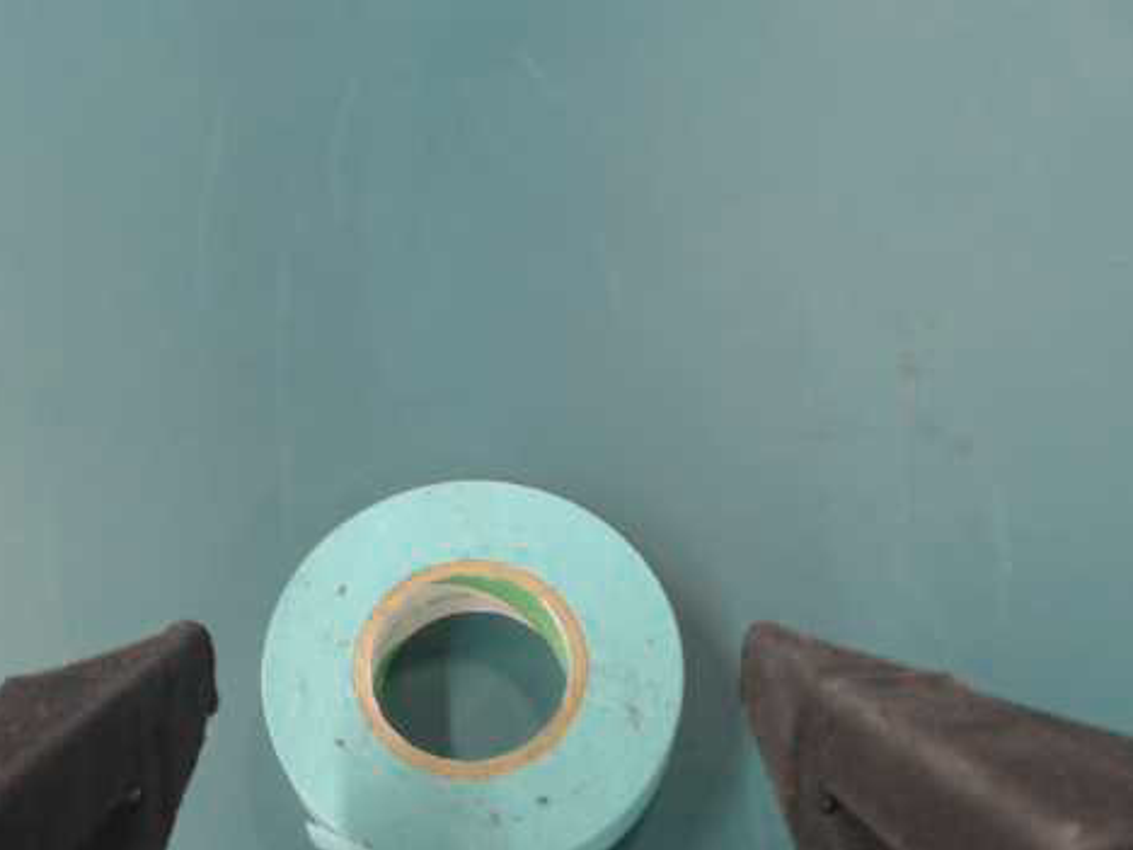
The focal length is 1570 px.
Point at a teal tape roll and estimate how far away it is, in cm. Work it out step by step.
Position in the image: (502, 824)
Edge pixels: (262, 688), (681, 688)
Size in the image = 681 - 262 = 419 px
True size: about 5.2 cm
Depth = focal length * true size / size in the image = 1570 * 5.2 / 419 = 19.5 cm
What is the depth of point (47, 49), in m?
0.262
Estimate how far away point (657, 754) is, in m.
0.190
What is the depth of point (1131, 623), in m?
0.206
